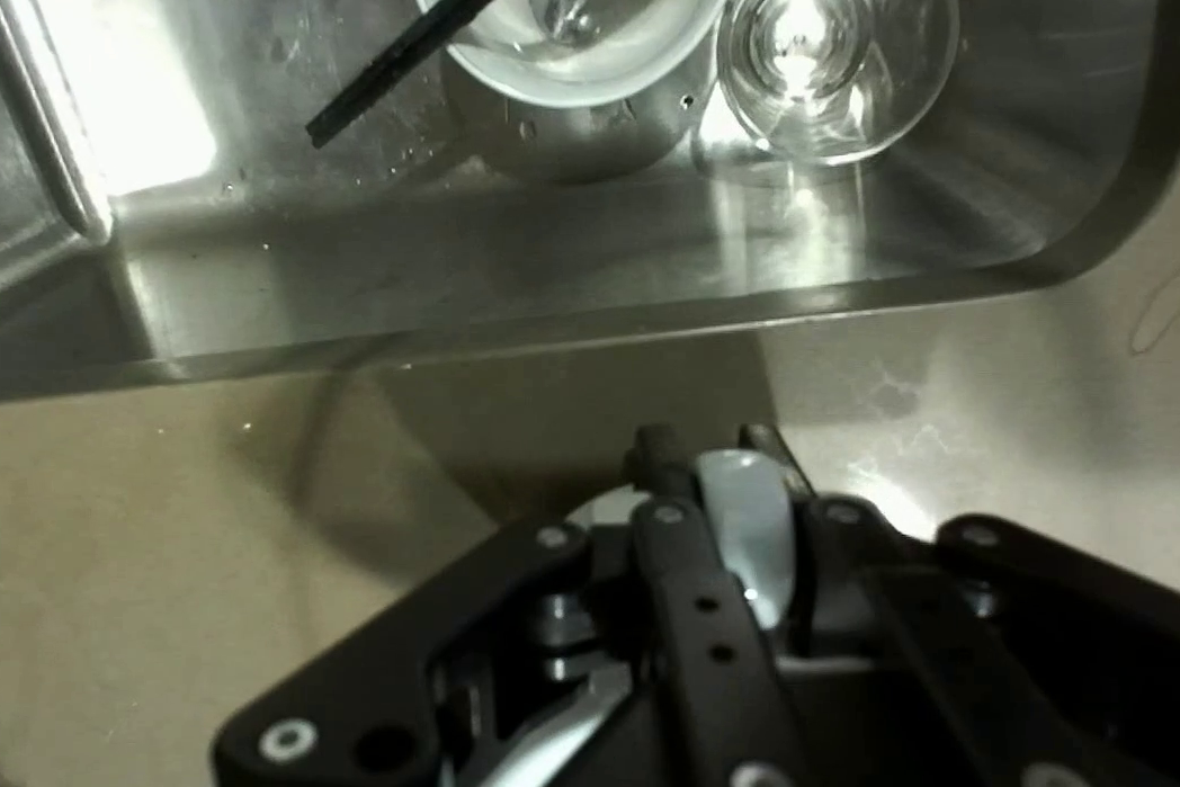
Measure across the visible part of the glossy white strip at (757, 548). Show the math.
Real size ≈ 3.2 cm
Edge pixels: (736, 449), (775, 630)
Size in the image = sqrt((775 - 736)^2 + (630 - 449)^2) = 185 px
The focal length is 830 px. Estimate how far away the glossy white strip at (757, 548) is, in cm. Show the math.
Distance from the camera = focal length * real size / size in the image = 830 * 3.2 / 185 = 14.4 cm
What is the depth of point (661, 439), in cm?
15.9
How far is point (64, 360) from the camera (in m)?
0.291
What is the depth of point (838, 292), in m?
0.206
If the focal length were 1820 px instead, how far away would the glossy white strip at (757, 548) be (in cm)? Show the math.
Distance from the camera = focal length * real size / size in the image = 1820 * 3.2 / 185 = 31.5 cm
